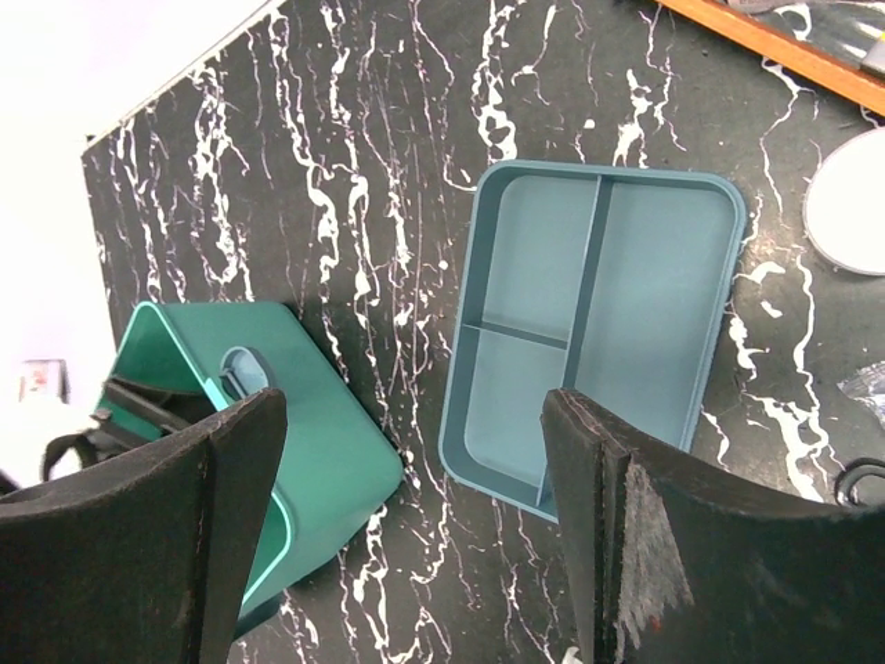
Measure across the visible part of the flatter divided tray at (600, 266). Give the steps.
Physical size ≈ 15.5 cm
Edge pixels: (459, 321), (711, 359)
Apparent size = √((711 - 459)² + (359 - 321)²) = 255 px
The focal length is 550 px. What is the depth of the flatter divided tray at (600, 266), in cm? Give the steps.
Distance from the camera = focal length × physical size / apparent size = 550 × 15.5 / 255 = 33.4 cm
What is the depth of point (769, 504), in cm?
6.6
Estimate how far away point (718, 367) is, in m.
0.304
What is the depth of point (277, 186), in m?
0.488
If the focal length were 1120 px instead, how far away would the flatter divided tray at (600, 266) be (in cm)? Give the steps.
Distance from the camera = focal length × physical size / apparent size = 1120 × 15.5 / 255 = 68.1 cm
